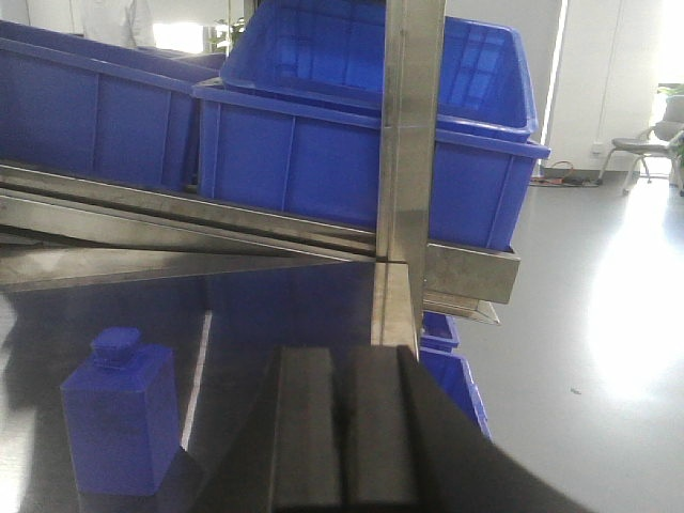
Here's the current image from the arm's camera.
Query: Work out how far pixel x=400, y=353 is from the camera's viewpoint. (in centimeters) Just the number.
Result: 11.2
Query: For this image, determine the depth of the steel post at x=412, y=128. (in centimeters) Just the number.
Result: 64.2
Query: From this vantage point, how far off is pixel x=109, y=243 (centimeters)? Just the number.
Result: 70.5
